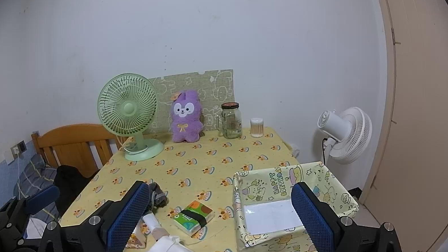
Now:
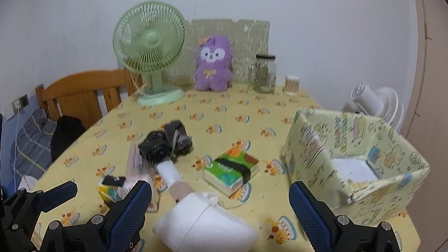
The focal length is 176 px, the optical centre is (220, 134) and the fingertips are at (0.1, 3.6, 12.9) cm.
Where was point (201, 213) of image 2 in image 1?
[168, 248]
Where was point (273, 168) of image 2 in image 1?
[226, 213]
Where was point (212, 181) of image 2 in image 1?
[180, 227]
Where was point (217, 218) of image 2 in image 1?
out of view
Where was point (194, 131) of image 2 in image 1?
[169, 186]
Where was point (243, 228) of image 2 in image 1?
out of view
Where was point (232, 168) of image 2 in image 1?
[191, 218]
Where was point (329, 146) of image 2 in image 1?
[269, 194]
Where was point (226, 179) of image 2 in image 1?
[187, 226]
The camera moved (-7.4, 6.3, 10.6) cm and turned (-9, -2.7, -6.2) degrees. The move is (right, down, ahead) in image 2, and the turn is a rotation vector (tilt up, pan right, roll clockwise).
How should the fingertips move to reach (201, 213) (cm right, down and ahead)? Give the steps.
Same point in image 1: (168, 248)
Lens distortion: too large to triangulate
Depth ~ 16.5 cm
Right of the camera ~ -1.9 cm
Down from the camera ~ 8.1 cm
Offset = (right, down, depth) - fingertips = (-1.9, 8.1, 16.5) - (0.1, 3.6, 12.9) = (-2.0, 4.5, 3.6) cm
Between the fingers? no
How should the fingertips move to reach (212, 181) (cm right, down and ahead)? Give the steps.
Same point in image 1: (180, 227)
Lens distortion: too large to triangulate
Depth ~ 24.0 cm
Right of the camera ~ -1.0 cm
Down from the camera ~ 6.7 cm
Offset = (right, down, depth) - fingertips = (-1.0, 6.7, 24.0) - (0.1, 3.6, 12.9) = (-1.1, 3.1, 11.1) cm
Between the fingers? no
